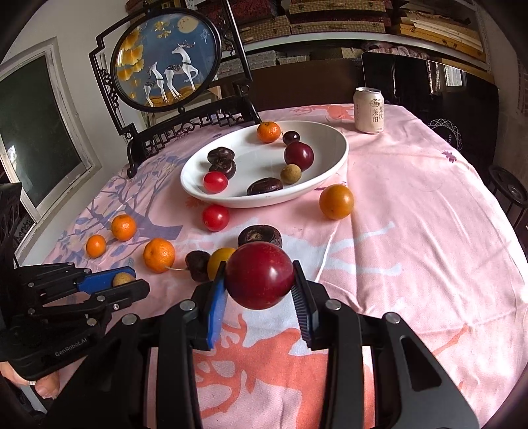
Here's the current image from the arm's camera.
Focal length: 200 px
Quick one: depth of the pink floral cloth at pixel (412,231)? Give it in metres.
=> About 0.164 m
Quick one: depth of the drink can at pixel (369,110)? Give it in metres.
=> About 0.312 m
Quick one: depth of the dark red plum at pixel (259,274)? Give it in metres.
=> About 0.095 m
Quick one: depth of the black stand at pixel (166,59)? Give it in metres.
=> About 0.363 m
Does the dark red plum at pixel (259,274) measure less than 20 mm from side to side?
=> No
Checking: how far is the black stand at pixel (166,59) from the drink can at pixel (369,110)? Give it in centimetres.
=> About 49.3 cm
